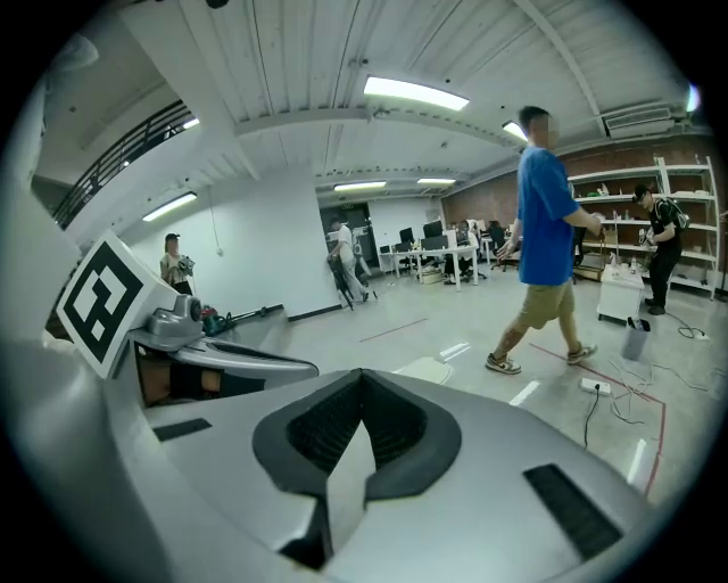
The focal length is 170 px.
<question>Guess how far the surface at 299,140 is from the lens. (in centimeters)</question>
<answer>203.2 centimeters</answer>
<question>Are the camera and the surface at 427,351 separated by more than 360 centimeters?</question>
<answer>No</answer>
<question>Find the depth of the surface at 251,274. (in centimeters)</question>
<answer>274.7 centimeters</answer>
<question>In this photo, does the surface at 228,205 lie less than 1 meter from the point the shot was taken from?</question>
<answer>No</answer>
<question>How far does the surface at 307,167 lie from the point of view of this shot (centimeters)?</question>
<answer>273.7 centimeters</answer>
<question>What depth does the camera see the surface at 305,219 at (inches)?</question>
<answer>113.4 inches</answer>
